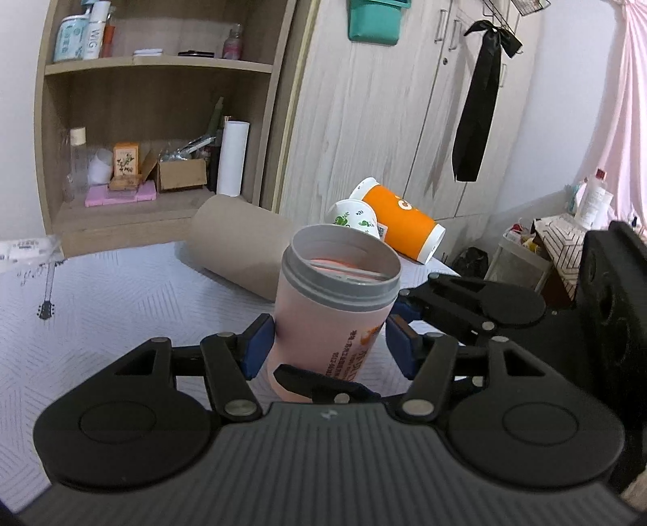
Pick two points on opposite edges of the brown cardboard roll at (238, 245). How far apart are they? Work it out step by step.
Actual size: about 7.2 cm
Endpoints: (225, 278), (256, 206)
Size in the image = sqrt((256 - 225)^2 + (278 - 206)^2) = 78 px
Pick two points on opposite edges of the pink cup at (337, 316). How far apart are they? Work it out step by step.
Actual size: about 5.1 cm
Endpoints: (275, 307), (382, 323)
Size in the image = sqrt((382 - 275)^2 + (323 - 307)^2) = 108 px
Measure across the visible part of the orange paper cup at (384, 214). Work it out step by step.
Actual size: about 14.2 cm
Endpoints: (352, 192), (435, 249)
Size in the image = sqrt((435 - 352)^2 + (249 - 192)^2) = 101 px
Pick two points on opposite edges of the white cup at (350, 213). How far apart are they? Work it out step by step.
Actual size: about 5.9 cm
Endpoints: (330, 207), (376, 221)
Size in the image = sqrt((376 - 330)^2 + (221 - 207)^2) = 48 px
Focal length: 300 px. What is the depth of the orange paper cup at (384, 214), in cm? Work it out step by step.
Depth = focal length * actual size / size in the image = 300 * 14.2 / 101 = 42.2 cm
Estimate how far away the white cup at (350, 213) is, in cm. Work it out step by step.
Depth = focal length * actual size / size in the image = 300 * 5.9 / 48 = 36.9 cm
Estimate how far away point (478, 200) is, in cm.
118.4
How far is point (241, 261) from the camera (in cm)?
25.1
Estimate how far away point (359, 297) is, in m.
0.123
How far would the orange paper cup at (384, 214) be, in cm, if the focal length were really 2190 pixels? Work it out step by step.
Depth = focal length * actual size / size in the image = 2190 * 14.2 / 101 = 307.9 cm
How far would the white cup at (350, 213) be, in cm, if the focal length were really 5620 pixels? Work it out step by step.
Depth = focal length * actual size / size in the image = 5620 * 5.9 / 48 = 690.8 cm
